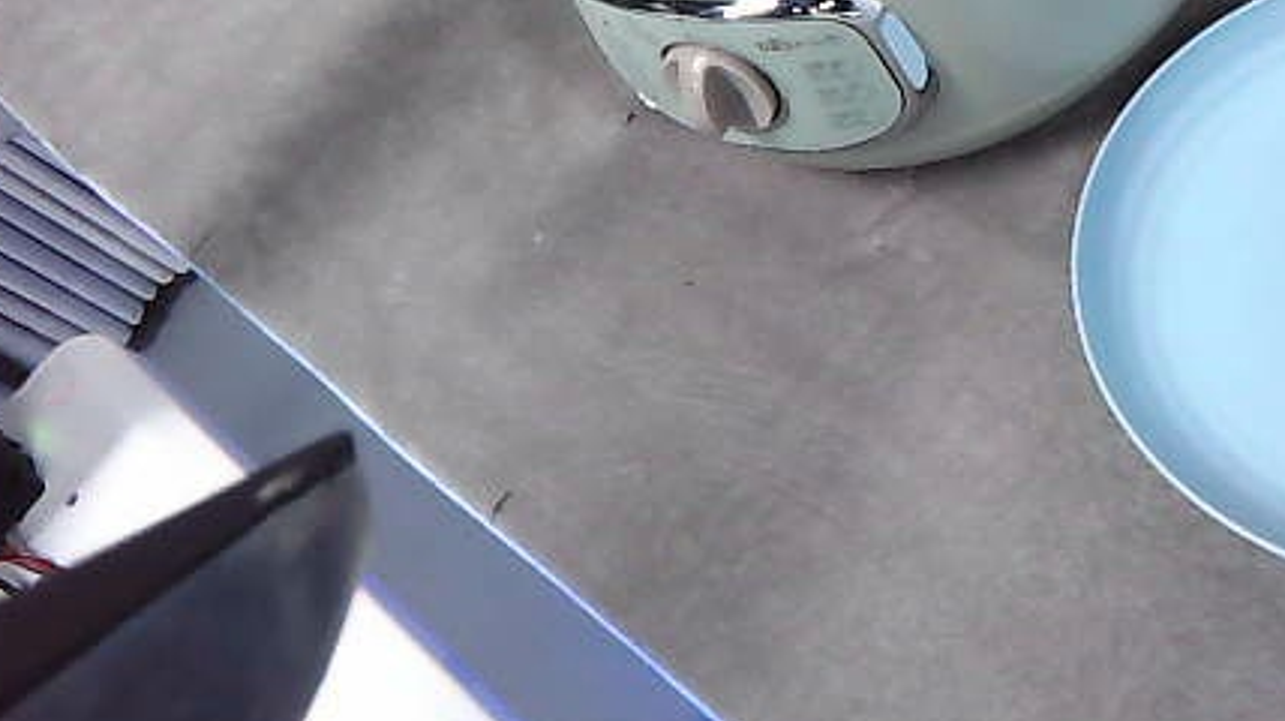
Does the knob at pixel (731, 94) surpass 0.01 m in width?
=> yes
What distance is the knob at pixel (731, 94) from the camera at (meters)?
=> around 0.414 m
